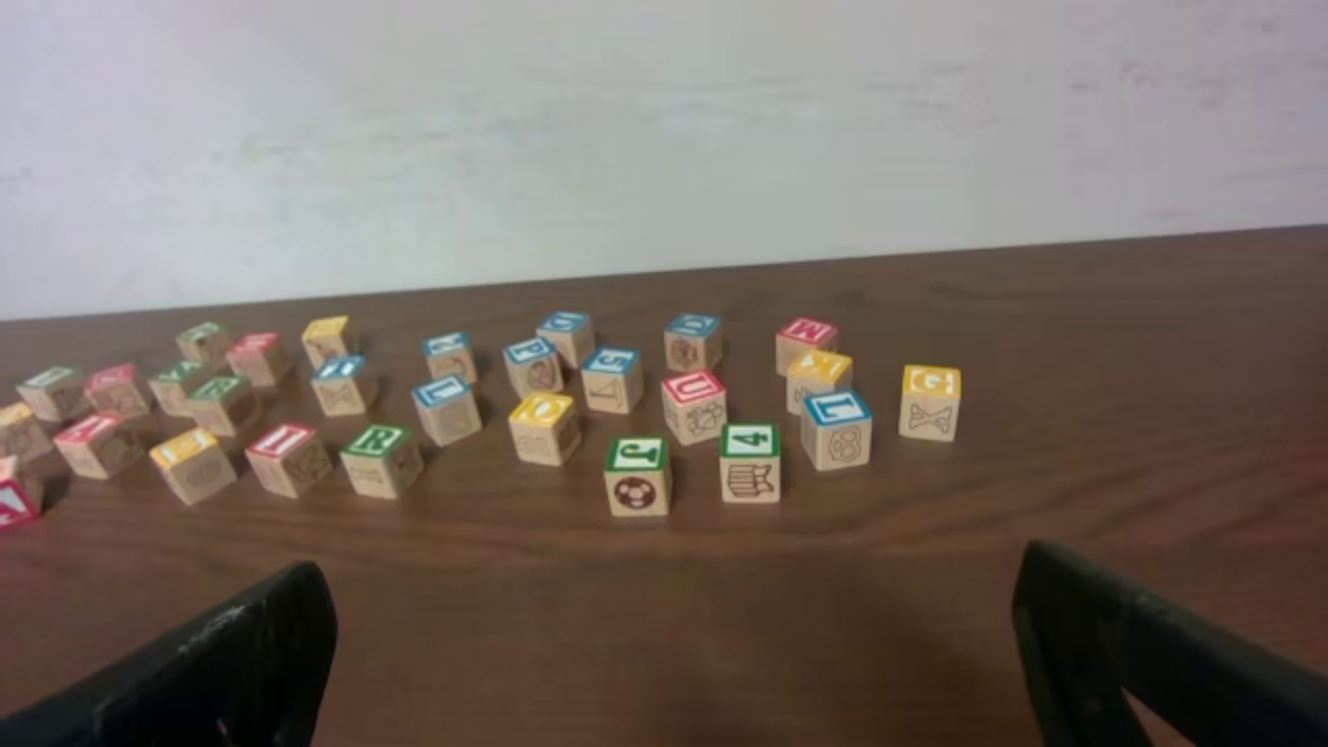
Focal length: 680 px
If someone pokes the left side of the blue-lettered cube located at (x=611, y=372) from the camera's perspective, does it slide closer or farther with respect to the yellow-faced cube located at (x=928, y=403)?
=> closer
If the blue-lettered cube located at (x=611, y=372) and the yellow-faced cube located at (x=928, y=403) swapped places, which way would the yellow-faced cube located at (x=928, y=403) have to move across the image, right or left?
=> left
